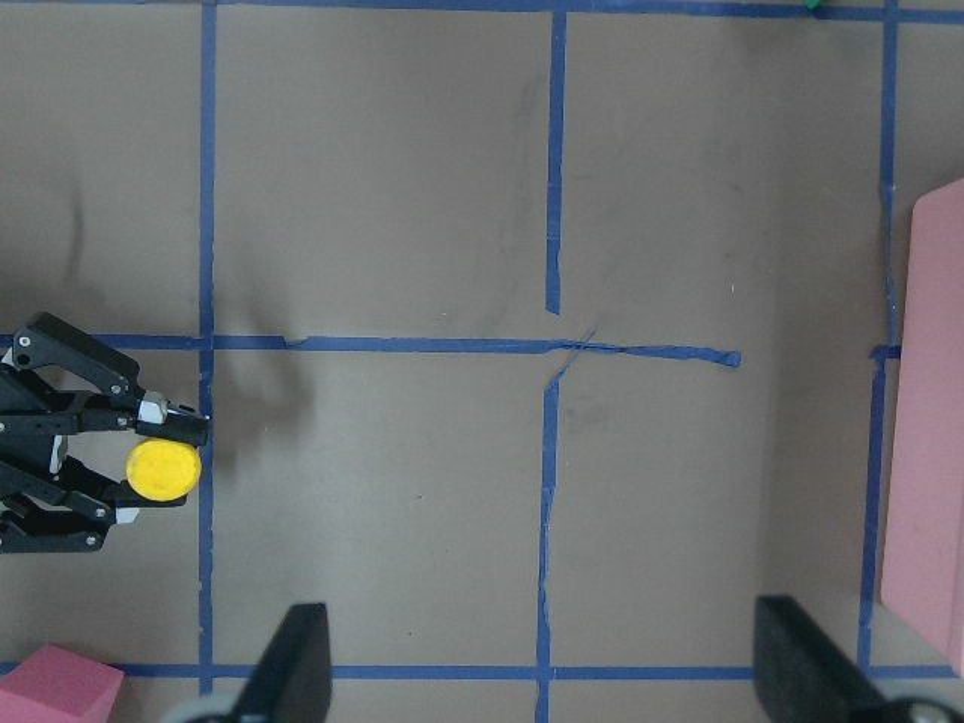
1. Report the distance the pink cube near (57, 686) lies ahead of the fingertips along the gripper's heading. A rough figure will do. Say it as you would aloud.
Twenty-eight centimetres
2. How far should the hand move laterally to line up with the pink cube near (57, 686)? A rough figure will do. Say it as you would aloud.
Thirty centimetres to the left
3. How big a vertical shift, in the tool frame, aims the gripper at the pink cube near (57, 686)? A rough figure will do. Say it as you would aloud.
Nineteen centimetres down
